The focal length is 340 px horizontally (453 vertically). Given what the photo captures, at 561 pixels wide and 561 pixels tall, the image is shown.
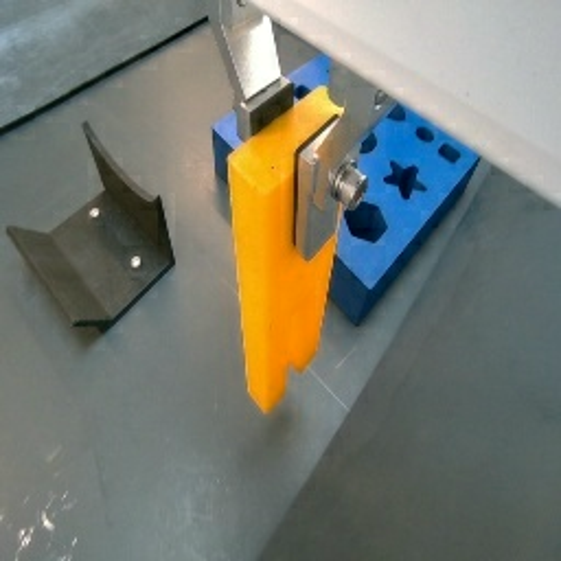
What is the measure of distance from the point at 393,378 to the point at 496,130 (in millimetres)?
248

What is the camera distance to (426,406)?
0.248 meters

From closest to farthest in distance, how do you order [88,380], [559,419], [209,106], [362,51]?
[362,51]
[559,419]
[88,380]
[209,106]

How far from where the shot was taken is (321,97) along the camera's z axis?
142mm

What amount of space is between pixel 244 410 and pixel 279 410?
0.031 m

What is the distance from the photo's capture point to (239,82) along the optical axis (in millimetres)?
126

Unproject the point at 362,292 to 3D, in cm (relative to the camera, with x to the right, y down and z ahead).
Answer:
(8.0, 0.8, 30.9)

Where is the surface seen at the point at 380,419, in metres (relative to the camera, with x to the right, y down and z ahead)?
(0.083, 0.082, 0.266)

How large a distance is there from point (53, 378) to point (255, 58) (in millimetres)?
289

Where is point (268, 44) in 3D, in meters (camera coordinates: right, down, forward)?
(-0.002, -0.067, 0.128)

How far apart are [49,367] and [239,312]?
17.7cm

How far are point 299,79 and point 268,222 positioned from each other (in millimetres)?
351

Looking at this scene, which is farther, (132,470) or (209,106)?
(209,106)

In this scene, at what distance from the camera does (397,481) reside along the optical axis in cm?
22.1

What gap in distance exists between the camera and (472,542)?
17.2 centimetres

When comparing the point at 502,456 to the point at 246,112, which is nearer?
the point at 246,112

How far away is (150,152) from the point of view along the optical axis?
1.442 ft

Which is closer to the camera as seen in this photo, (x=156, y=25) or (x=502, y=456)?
(x=502, y=456)

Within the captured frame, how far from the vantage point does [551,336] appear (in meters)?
0.224

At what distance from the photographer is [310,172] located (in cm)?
12.7

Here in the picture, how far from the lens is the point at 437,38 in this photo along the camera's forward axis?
0.208 feet

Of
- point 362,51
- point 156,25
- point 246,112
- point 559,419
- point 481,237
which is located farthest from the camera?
point 156,25
